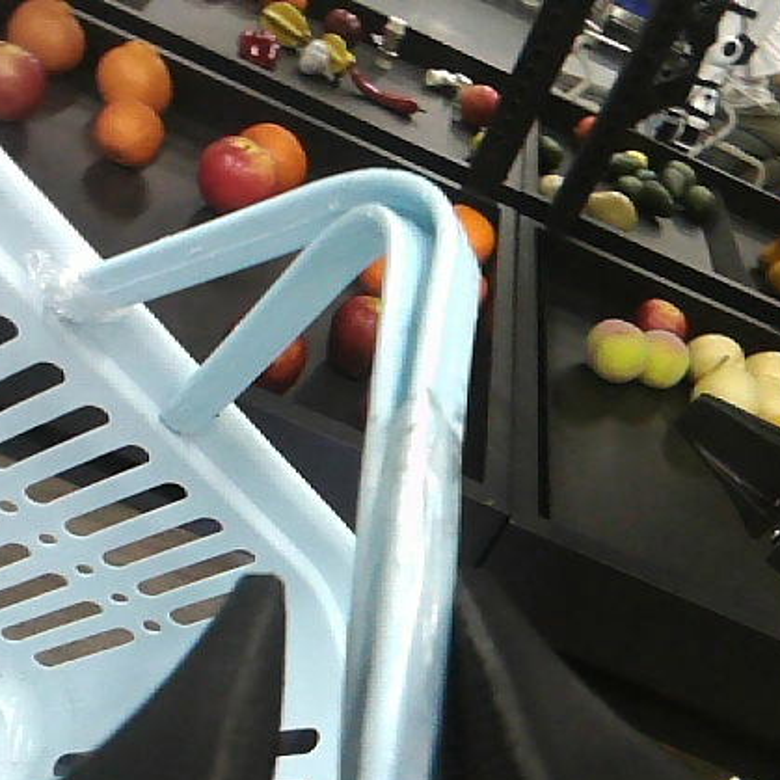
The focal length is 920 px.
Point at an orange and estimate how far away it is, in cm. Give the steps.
Pixel: (133, 69)
Edge pixels: (97, 65), (170, 81)
Span in the image = √((170 − 97)² + (81 − 65)²) = 75 px
Actual span ≈ 9.0 cm
Depth = focal length × actual span ÷ span in the image = 920 × 9.0 ÷ 75 = 110.4 cm
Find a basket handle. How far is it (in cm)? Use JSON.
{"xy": [347, 218], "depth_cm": 16.8}
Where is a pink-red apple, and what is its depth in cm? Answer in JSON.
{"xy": [0, 75], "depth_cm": 101.1}
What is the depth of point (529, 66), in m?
1.195
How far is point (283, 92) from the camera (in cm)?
135.7
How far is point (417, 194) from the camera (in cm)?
16.0
